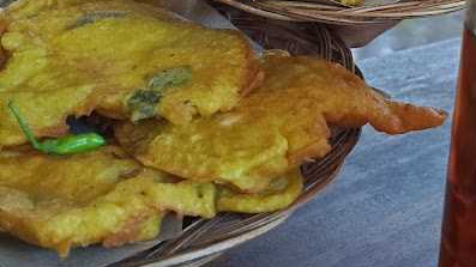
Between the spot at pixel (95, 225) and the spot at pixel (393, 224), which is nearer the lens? spot at pixel (95, 225)
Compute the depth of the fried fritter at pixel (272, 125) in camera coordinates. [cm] 38.3
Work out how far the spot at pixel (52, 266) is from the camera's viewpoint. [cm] 34.4
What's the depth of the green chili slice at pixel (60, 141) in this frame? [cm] 38.0
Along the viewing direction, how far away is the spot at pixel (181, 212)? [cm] 36.0
